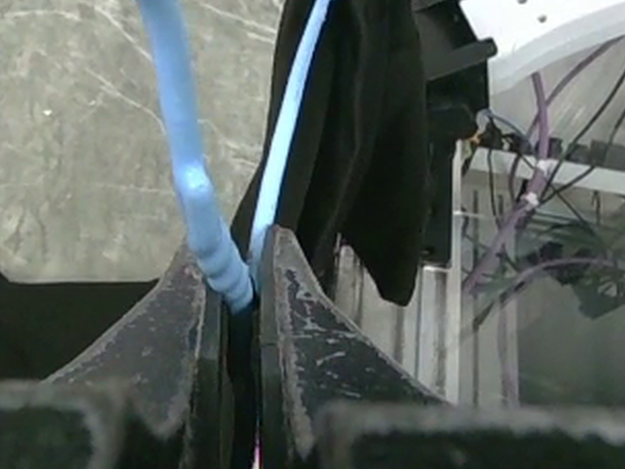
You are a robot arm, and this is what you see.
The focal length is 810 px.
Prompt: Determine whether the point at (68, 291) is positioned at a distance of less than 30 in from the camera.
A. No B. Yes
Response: B

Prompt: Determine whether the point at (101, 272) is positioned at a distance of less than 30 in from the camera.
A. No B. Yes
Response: B

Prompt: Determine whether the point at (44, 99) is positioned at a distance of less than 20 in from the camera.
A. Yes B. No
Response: B

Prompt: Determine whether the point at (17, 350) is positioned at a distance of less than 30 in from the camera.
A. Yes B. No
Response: A

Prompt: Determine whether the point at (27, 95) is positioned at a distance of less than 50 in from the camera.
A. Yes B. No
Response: A

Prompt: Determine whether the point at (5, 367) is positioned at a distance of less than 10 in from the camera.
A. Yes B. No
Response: B

